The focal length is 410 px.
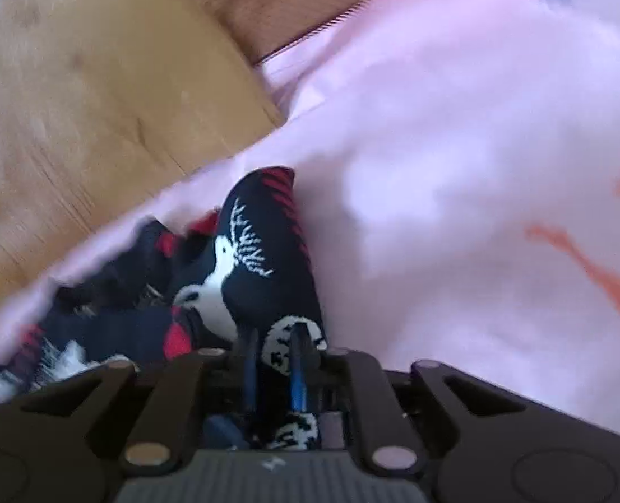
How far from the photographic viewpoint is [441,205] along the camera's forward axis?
193mm

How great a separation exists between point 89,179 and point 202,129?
12.8 cm

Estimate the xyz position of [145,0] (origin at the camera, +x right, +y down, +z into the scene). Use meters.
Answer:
(-0.123, -0.195, 0.262)

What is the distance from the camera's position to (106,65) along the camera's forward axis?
293 mm

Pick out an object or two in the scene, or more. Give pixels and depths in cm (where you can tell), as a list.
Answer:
- pink cloth [476, 145]: 20.2 cm
- patterned sock [263, 268]

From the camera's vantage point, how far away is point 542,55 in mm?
211

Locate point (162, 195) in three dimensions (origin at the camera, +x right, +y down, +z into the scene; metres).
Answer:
(-0.135, -0.052, 0.364)

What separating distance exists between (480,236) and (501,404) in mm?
112

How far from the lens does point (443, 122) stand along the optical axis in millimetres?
223

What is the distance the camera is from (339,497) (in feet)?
0.161

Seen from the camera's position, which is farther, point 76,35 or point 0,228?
point 0,228

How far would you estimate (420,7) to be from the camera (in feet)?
0.931

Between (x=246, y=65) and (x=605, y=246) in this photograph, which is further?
(x=246, y=65)

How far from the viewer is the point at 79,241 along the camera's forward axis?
0.414 metres

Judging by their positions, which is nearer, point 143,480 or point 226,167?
point 143,480

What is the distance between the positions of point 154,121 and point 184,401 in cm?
32.4

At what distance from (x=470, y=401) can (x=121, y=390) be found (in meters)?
0.070

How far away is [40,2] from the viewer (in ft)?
0.785
